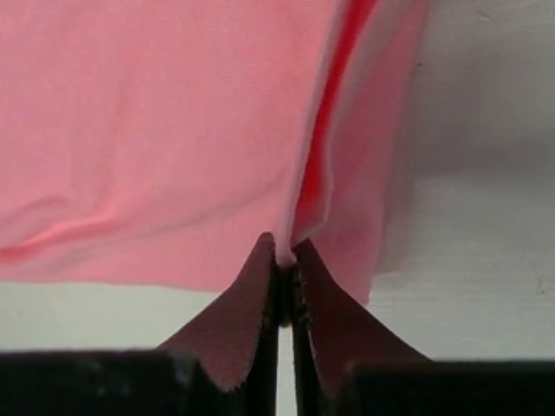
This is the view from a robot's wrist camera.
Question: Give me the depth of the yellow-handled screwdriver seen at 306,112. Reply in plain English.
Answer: No yellow-handled screwdriver in view, so I can't say.

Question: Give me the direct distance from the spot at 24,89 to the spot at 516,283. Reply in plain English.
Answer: Measured point to point, the spot at 24,89 and the spot at 516,283 are 16.9 centimeters apart.

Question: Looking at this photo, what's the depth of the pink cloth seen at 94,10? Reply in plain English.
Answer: Measured from the camera, the pink cloth seen at 94,10 is 18.1 centimeters away.

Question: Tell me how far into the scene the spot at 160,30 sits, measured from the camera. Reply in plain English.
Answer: From the lens, the spot at 160,30 is about 17.5 centimeters away.

